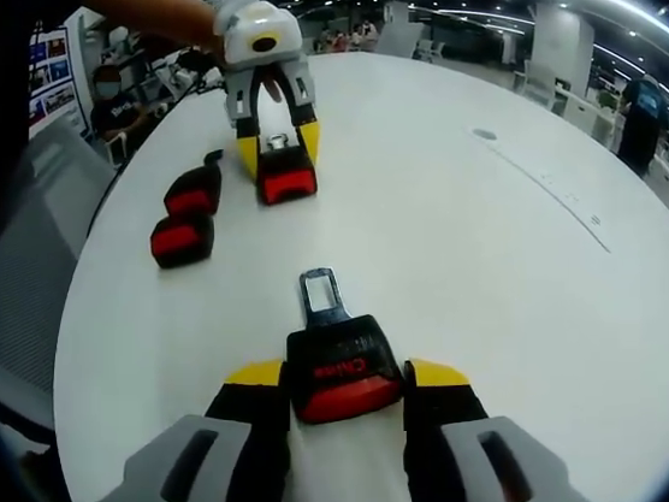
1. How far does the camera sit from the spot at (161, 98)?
From where the picture was taken, the spot at (161, 98) is about 1.462 metres away.
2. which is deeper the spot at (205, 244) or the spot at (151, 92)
Between the spot at (205, 244) and the spot at (151, 92), the greater distance from the camera belongs to the spot at (151, 92).
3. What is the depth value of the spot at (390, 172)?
The spot at (390, 172) sits 0.246 metres from the camera.
